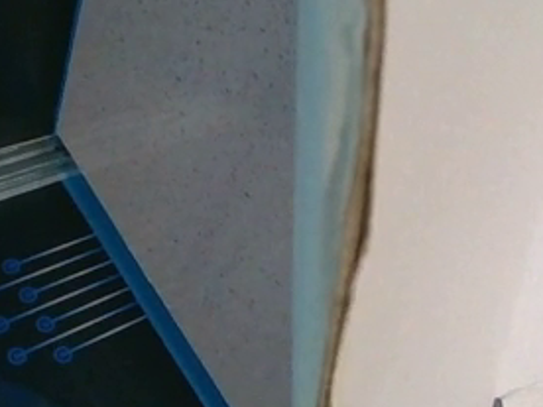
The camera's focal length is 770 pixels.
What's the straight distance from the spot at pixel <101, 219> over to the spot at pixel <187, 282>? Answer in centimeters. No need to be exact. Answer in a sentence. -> The direct distance between the spot at pixel <101, 219> and the spot at pixel <187, 282> works out to 18 centimeters.
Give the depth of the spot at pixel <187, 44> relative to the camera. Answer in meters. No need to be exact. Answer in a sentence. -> The range from the camera to the spot at pixel <187, 44> is 0.57 meters.
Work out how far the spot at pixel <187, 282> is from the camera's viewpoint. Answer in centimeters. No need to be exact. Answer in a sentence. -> Measured from the camera, the spot at pixel <187, 282> is 70 centimeters away.
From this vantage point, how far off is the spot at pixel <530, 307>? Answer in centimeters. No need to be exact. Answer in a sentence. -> The spot at pixel <530, 307> has a depth from the camera of 23 centimeters.
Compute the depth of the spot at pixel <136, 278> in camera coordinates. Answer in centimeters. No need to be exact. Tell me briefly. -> The depth of the spot at pixel <136, 278> is 80 centimeters.
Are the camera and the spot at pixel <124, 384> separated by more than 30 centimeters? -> Yes.
